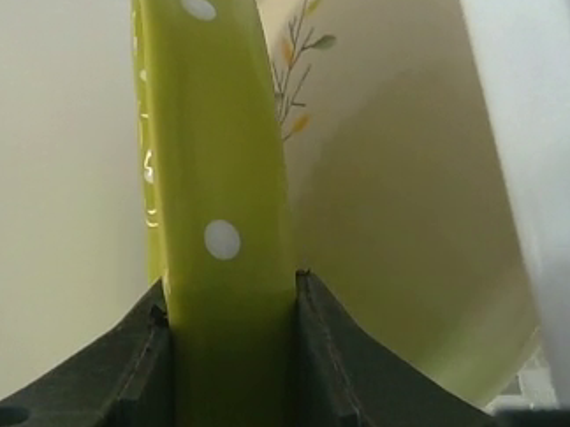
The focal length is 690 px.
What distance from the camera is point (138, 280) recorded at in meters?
0.32

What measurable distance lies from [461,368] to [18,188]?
0.655 feet

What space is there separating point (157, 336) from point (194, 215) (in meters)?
0.02

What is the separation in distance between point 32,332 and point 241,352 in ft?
0.66

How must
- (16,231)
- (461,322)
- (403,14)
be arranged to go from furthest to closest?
(16,231), (403,14), (461,322)

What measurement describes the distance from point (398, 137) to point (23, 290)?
0.556 ft

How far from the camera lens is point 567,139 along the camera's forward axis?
0.07 meters

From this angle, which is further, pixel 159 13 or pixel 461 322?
pixel 461 322

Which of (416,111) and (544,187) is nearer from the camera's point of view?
(544,187)

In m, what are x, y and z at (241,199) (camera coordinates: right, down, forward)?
(-0.008, -0.002, 0.119)

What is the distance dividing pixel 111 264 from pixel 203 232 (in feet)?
0.69

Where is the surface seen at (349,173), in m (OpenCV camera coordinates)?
(0.023, -0.015, 0.252)

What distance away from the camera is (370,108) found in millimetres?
244

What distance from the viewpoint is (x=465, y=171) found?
21.1 cm

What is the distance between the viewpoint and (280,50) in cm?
29.3

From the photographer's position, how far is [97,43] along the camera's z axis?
33.0 centimetres

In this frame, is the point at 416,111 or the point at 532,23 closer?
the point at 532,23

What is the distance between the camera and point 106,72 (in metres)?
0.33

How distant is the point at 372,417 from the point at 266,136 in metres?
0.06

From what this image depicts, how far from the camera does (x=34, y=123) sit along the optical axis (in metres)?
0.31

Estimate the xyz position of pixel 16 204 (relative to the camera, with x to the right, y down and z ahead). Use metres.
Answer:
(-0.117, -0.004, 0.295)

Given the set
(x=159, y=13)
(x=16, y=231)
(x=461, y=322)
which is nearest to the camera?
(x=159, y=13)

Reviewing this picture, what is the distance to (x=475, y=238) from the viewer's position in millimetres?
207
